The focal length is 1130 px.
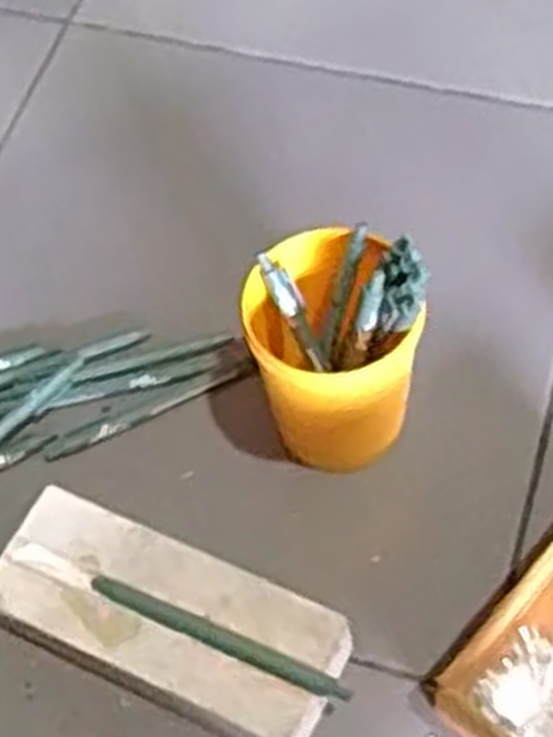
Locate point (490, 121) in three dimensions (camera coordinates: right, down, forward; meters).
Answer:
(0.142, -0.163, 0.748)

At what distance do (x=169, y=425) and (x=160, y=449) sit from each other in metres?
0.015

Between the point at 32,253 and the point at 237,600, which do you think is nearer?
the point at 237,600

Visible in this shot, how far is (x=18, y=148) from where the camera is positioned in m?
0.778

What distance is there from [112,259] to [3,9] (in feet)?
0.813

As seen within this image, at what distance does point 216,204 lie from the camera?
0.728m

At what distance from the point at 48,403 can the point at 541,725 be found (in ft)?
1.076

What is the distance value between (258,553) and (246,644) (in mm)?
95

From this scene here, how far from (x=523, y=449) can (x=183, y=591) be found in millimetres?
216

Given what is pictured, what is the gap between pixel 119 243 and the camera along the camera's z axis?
28.50 inches

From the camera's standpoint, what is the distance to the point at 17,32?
0.826 metres

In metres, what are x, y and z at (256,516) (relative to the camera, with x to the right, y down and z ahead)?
(-0.011, 0.086, 0.650)

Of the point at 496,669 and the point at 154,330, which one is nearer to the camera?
the point at 496,669

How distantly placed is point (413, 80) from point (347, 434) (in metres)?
0.295

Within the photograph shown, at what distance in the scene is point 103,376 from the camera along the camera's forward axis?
2.213 ft

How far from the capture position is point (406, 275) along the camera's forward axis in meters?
0.539

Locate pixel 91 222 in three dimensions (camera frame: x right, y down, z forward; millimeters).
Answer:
(-121, -95, 738)

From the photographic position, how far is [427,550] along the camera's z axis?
0.632 m

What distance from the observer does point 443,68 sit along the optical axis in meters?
0.777

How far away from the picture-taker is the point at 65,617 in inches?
22.39
